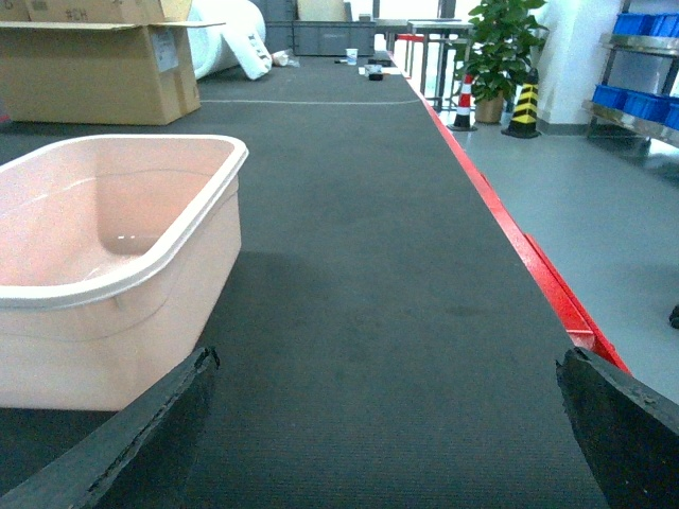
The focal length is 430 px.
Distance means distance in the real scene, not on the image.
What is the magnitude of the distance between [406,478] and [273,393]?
0.13 meters

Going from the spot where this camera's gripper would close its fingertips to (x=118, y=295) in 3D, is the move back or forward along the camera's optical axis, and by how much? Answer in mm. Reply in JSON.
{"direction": "forward", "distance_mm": 161}

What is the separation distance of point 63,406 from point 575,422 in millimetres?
369

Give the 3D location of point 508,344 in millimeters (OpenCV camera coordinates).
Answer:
(162, 80, 422)

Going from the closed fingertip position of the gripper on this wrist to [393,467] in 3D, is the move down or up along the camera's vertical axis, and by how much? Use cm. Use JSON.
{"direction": "down", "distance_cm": 12.8}

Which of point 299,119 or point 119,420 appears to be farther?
point 299,119

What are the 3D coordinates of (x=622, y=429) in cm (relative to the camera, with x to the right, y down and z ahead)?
(5.1, 3.1, 7.8)

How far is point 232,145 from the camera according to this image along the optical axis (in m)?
0.49

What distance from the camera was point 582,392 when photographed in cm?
8.9

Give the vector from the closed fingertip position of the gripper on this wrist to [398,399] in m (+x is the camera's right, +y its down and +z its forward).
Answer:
(0.035, 0.093, 0.262)

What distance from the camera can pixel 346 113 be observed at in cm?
132.9

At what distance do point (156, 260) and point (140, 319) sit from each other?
4.9 cm

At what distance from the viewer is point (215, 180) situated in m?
0.39

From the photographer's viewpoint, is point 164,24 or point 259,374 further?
point 164,24

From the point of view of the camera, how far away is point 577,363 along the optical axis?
3.58 inches

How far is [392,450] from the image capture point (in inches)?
12.78

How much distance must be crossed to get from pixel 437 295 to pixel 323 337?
149 millimetres

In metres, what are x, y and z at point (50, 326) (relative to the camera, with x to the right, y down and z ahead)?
(-0.185, 0.039, 0.264)

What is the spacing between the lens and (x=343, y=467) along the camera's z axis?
0.31 meters

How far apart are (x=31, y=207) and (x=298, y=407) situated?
0.35 metres

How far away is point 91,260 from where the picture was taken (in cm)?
53.1

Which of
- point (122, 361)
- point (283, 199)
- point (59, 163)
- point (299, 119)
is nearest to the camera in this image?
point (122, 361)

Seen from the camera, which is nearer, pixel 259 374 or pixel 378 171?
pixel 259 374

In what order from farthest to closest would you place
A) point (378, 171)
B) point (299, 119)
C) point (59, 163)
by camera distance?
1. point (299, 119)
2. point (378, 171)
3. point (59, 163)

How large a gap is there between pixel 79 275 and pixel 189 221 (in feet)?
0.91

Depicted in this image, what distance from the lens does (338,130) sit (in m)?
1.14

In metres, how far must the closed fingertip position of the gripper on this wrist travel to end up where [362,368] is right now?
0.30
